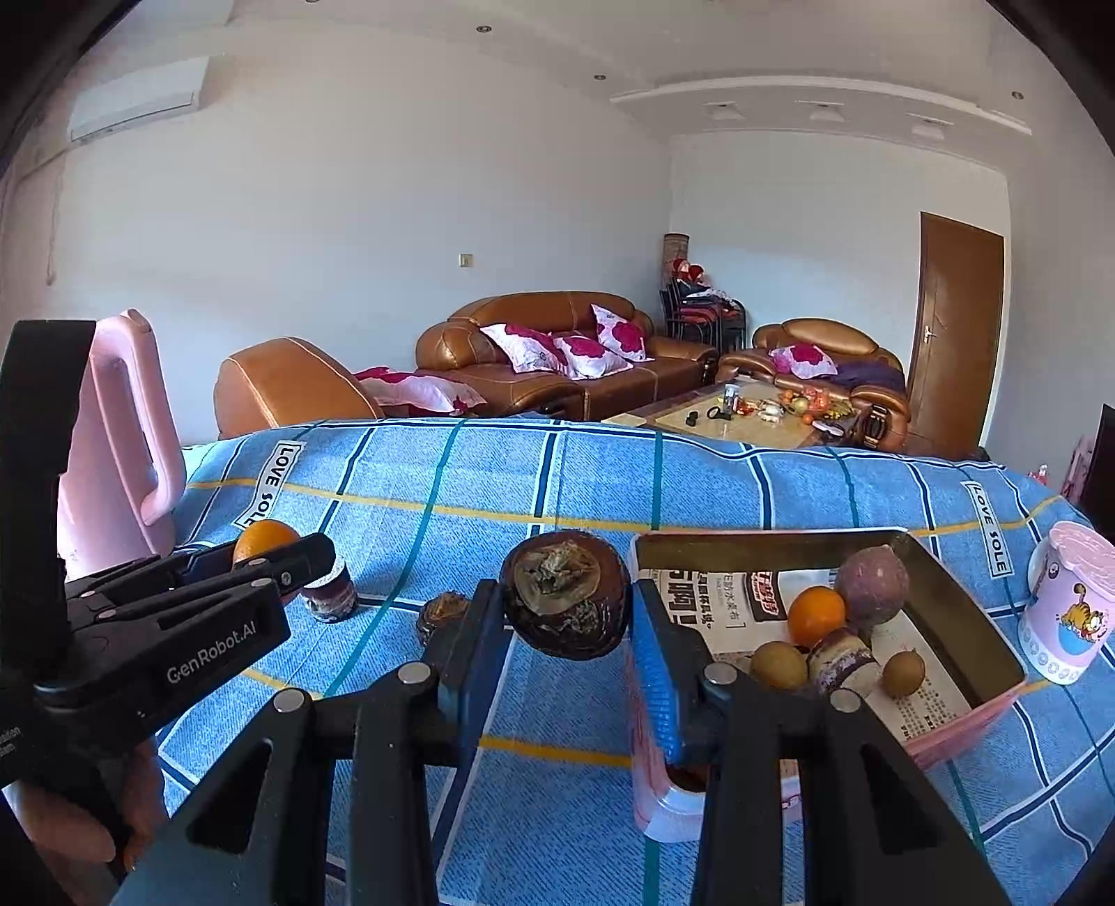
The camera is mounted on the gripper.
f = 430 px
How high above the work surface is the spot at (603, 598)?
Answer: ~0.094m.
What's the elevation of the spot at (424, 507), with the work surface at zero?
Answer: ~0.026m.
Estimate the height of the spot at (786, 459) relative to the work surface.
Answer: ~0.054m.
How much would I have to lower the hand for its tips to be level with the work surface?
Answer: ~0.081m.
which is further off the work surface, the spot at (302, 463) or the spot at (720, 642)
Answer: The spot at (302, 463).
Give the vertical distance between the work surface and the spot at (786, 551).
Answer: ~0.026m.
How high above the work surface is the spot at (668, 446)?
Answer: ~0.058m.
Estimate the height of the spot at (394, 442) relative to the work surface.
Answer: ~0.056m.
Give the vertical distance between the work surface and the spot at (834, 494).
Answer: ~0.040m.
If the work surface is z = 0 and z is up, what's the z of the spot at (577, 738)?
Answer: ~0.000m.
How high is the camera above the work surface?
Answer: ~0.170m.
